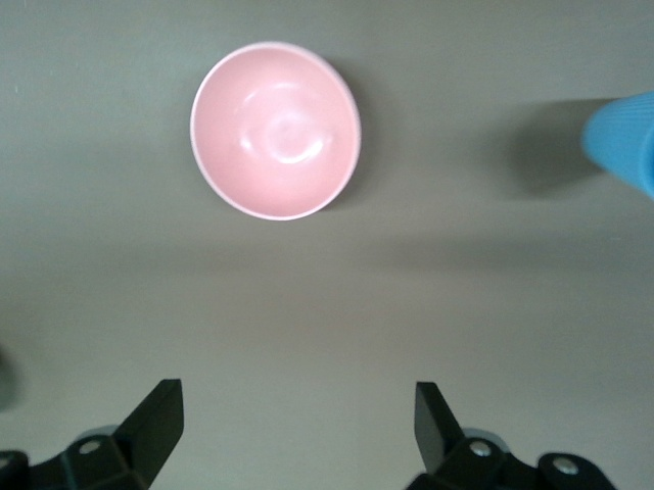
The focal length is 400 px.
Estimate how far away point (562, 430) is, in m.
0.451
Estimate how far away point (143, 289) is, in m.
0.443
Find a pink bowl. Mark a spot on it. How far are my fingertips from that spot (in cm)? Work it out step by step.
Where the fingertips would meet: pixel (303, 390), depth ≈ 16.4 cm
Pink bowl: pixel (276, 127), depth ≈ 35.3 cm
Forward = object depth - fingertip depth = 35.3 - 16.4 = 18.9 cm
Right of the fingertips ≈ -3.7 cm
Down from the fingertips ≈ -16.7 cm
Distance = √(forward² + right² + down²) = √(18.9² + (-3.7)² + (-16.7)²) = 25.5 cm
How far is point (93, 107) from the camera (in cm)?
37.6
